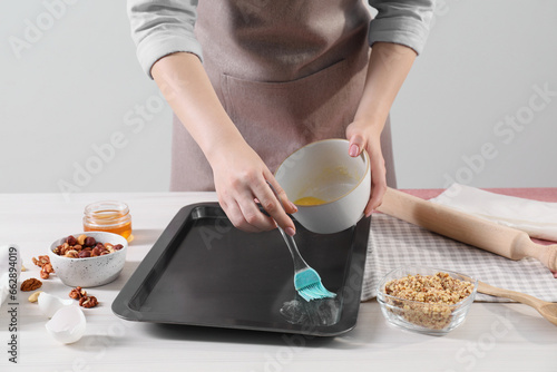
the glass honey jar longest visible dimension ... 7 centimetres.
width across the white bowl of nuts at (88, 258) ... 10 centimetres.
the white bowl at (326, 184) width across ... 13 centimetres.
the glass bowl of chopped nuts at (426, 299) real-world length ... 12 centimetres.
